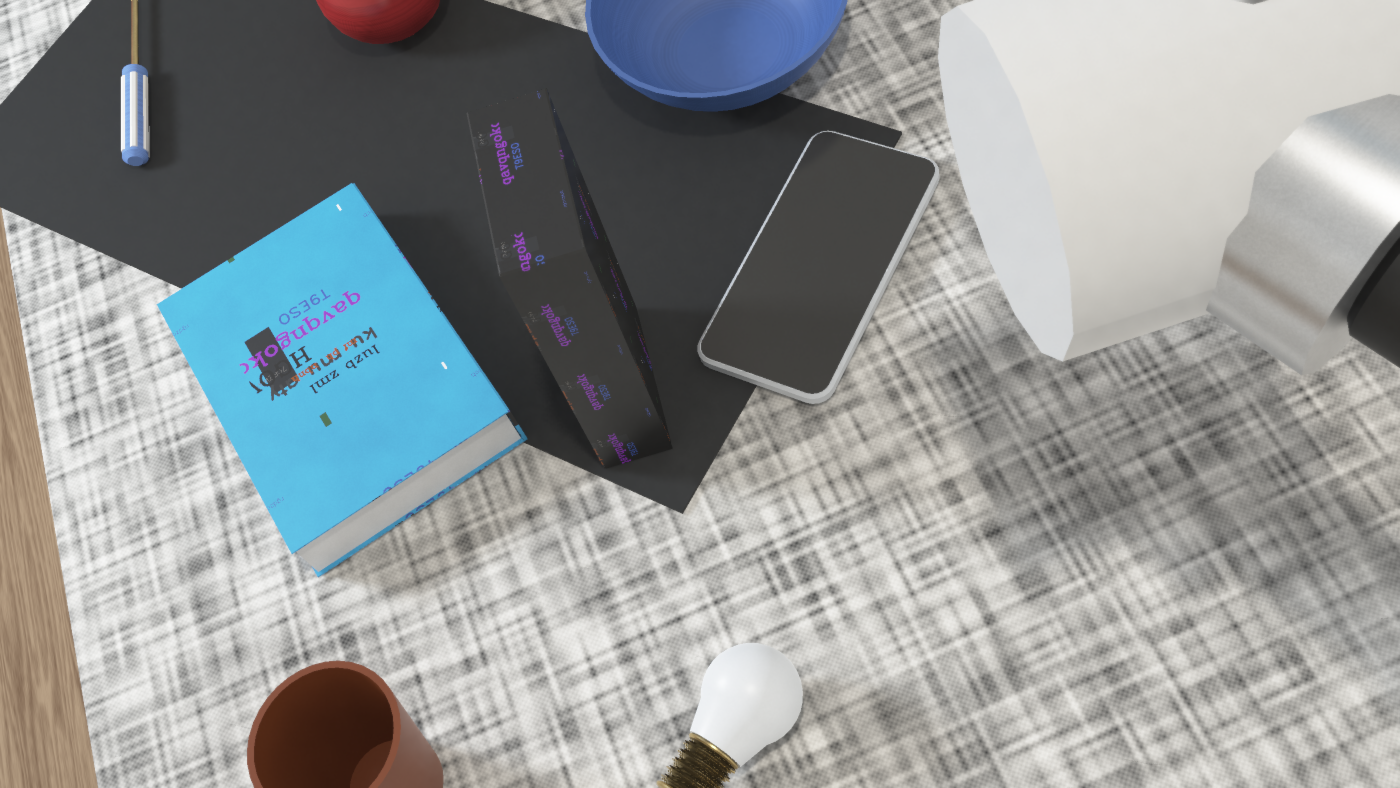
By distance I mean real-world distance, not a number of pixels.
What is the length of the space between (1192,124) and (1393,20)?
59 millimetres

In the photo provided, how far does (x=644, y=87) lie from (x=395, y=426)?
0.219 m

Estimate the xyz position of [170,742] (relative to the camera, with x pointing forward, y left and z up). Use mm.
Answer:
(681, 250, -165)

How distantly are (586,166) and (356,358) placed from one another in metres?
0.171

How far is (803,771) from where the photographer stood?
622 millimetres

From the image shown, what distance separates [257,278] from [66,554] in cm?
17.2

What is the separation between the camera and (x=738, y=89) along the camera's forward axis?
0.743m

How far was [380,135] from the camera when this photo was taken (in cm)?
83.6

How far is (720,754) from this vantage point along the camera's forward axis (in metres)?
0.599

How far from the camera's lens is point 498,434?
27.88 inches

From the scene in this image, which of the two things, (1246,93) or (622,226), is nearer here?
(1246,93)

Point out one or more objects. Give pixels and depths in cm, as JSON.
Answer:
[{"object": "screwdriver", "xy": [135, 102], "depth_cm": 86.3}, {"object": "book", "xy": [338, 379], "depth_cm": 72.1}]

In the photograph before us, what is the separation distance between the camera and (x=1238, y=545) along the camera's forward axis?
2.083 ft

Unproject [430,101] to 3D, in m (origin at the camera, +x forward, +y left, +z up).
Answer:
(0.842, 0.157, 0.171)

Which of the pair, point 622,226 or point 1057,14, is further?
point 622,226

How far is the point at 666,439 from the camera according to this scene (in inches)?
27.35

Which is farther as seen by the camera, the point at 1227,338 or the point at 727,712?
the point at 1227,338

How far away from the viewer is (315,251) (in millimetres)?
763
